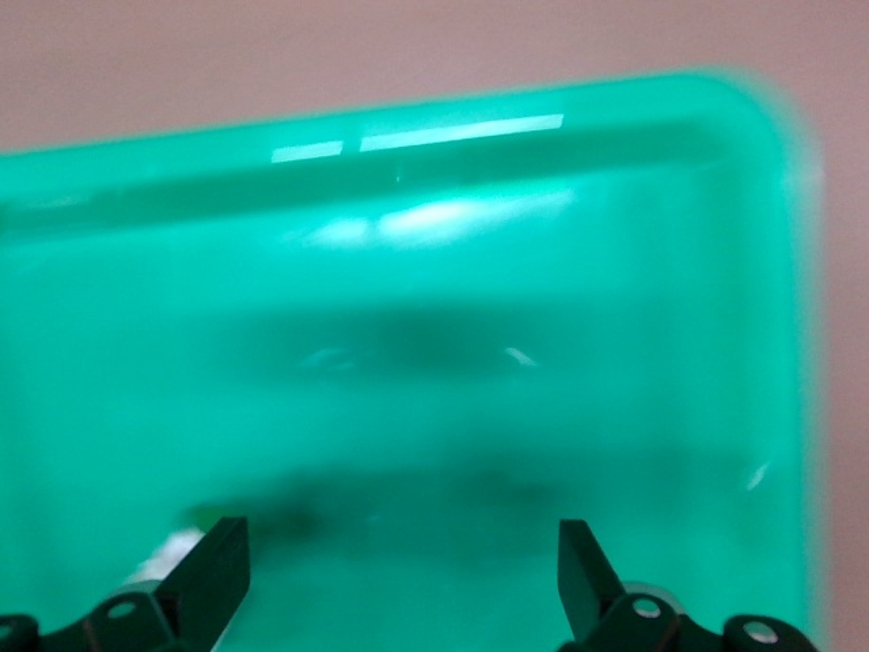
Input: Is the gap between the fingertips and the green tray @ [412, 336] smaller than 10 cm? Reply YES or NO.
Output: YES
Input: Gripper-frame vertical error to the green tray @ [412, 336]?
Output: up by 5.7 cm
